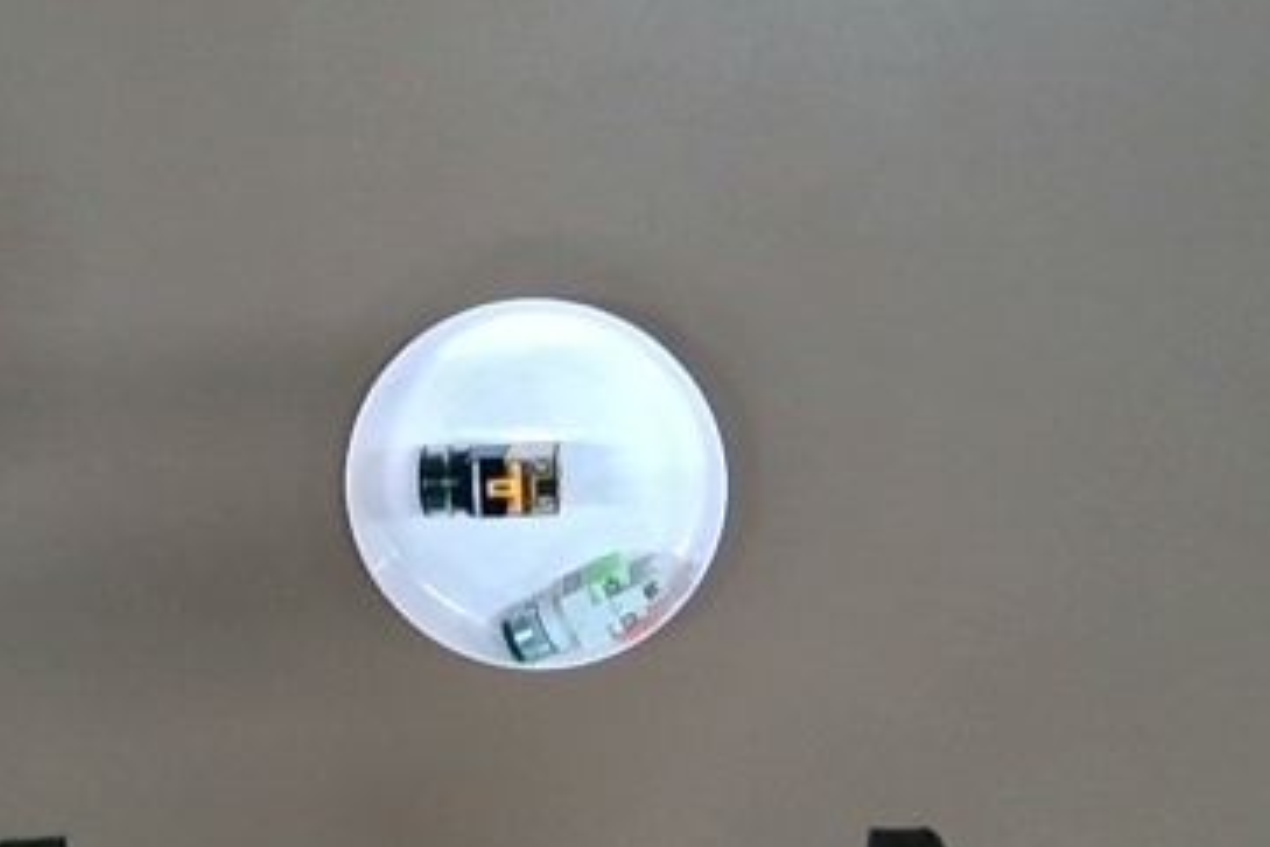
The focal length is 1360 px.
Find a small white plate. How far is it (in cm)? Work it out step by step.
Position in the image: (568, 376)
Edges: (348, 486), (725, 486)
Apparent span = 725 - 348 = 377 px
Physical span ≈ 18.4 cm
Depth = focal length * physical span / apparent span = 1360 * 18.4 / 377 = 66.4 cm
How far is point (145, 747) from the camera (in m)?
0.704
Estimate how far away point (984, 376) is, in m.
0.657
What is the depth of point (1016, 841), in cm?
69.6
